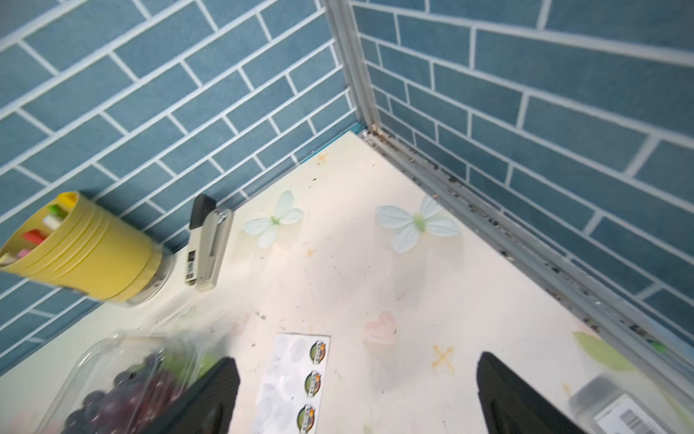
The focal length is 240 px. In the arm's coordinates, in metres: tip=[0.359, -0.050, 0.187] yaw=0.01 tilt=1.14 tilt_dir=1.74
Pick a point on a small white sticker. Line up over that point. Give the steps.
Small white sticker: at (622, 418)
Spot straight below the gripper: (416, 401)
Gap right in the picture ≈ 0.152 m
Gap up in the picture ≈ -0.013 m
Picture right, in the arm's axes = (cos(yaw), sin(yaw)) = (cos(0.01), sin(0.01)) = (1.000, 0.010)
Picture up, in the arm's axes = (-sin(yaw), cos(yaw)) = (-0.010, 1.000)
Move = gap right × picture right + gap up × picture up = 0.152 × (1.000, 0.010) + (-0.013) × (-0.010, 1.000) = (0.152, -0.011) m
New position = tip + move = (0.359, -0.050) + (0.152, -0.011) = (0.511, -0.061) m
Length of the move = √(0.152² + (-0.011)²) = 0.152 m
Lined up already (within 0.02 m)? 0.152 ≥ 0.02, so no
